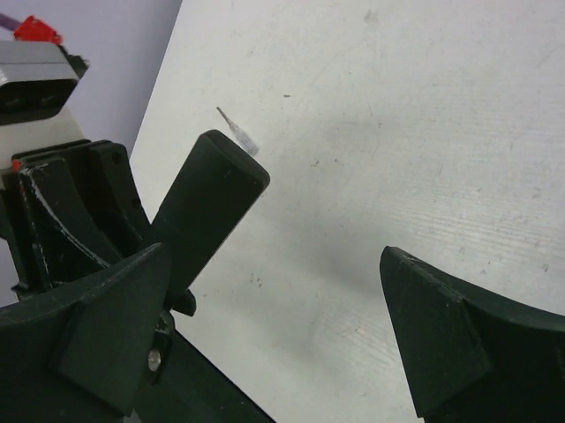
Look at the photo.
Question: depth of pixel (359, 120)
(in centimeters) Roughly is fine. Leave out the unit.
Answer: 36

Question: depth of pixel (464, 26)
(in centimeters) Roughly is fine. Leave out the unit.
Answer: 31

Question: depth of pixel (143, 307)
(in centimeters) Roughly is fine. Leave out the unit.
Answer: 12

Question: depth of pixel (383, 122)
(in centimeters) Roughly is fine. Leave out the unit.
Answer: 34

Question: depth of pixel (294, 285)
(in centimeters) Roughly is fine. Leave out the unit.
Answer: 37

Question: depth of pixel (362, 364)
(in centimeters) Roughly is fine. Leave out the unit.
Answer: 30

